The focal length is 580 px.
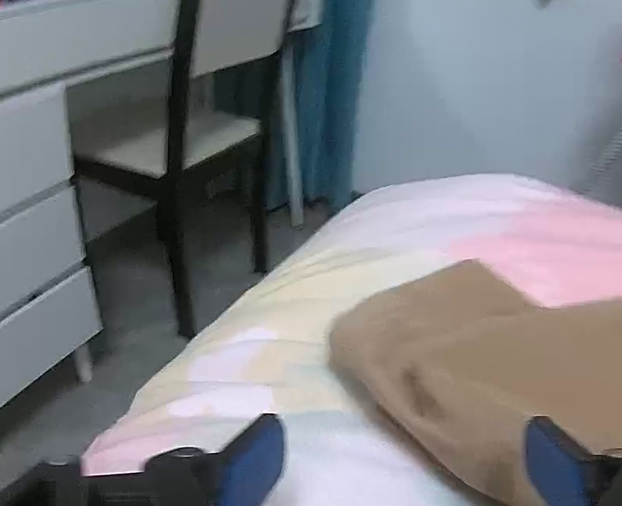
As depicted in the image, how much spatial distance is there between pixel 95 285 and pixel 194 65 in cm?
73.4

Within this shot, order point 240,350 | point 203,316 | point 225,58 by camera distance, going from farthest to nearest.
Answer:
point 203,316
point 225,58
point 240,350

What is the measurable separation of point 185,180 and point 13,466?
672 millimetres

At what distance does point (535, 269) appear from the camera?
34.6 cm

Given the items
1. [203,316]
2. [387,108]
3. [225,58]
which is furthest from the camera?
[387,108]

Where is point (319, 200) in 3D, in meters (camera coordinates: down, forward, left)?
(-0.171, 1.875, -0.025)

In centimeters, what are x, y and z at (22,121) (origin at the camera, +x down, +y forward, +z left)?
(-21.8, 83.9, 48.0)

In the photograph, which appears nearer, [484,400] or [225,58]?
[484,400]

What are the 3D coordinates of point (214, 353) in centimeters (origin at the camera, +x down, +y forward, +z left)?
(5.6, 31.8, 5.5)

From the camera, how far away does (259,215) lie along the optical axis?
1.518 m

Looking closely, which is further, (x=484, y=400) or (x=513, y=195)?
(x=513, y=195)

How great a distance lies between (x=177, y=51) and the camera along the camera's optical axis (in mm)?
978

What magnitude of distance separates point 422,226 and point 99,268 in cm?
133.6

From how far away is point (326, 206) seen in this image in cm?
187.2

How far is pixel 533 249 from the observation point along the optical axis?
0.362m

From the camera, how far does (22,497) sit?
0.274 feet

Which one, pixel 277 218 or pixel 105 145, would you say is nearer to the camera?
pixel 105 145

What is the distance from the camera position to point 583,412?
22.5cm

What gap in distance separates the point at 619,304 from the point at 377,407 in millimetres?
135

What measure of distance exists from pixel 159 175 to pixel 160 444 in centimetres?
92.5

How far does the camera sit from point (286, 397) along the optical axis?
0.271 metres

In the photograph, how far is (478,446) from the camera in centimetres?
20.5

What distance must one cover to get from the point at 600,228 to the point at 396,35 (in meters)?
1.332
